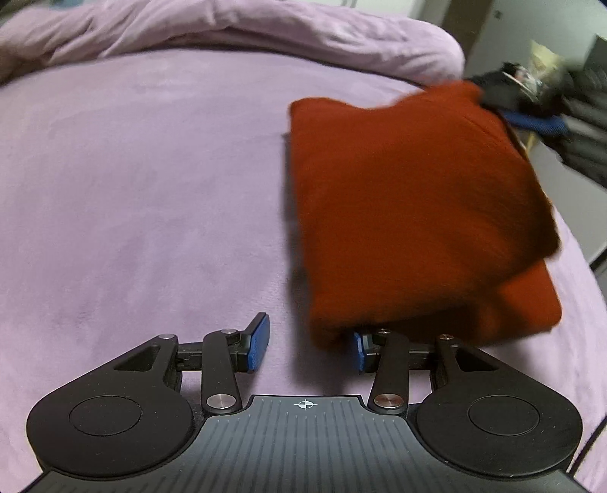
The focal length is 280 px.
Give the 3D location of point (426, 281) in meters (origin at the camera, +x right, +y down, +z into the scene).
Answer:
(0.055, 0.014, 0.119)

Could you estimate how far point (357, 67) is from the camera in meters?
0.634

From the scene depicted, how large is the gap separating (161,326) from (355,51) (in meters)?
0.751

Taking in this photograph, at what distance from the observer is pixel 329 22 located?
55.7 centimetres

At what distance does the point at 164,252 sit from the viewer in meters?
0.192

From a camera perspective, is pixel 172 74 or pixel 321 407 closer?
pixel 321 407

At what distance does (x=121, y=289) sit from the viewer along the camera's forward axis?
0.165m

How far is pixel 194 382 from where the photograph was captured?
0.133 meters

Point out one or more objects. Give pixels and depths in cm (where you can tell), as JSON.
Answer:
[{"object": "purple bed sheet", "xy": [144, 212], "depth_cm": 21.1}, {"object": "dark red knitted garment", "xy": [414, 212]}]

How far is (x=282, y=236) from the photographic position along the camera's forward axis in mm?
226

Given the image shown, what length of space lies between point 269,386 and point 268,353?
0.84 inches

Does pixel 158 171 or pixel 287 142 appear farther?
pixel 287 142

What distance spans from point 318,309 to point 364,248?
1.39 inches

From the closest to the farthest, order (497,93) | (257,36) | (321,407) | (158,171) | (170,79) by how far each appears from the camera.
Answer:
(321,407)
(497,93)
(158,171)
(170,79)
(257,36)

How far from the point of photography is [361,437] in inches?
1.96

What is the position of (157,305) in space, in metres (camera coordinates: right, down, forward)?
(-0.095, 0.036, 0.165)

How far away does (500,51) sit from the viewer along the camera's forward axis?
165.8cm

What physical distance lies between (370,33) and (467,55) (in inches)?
103.56
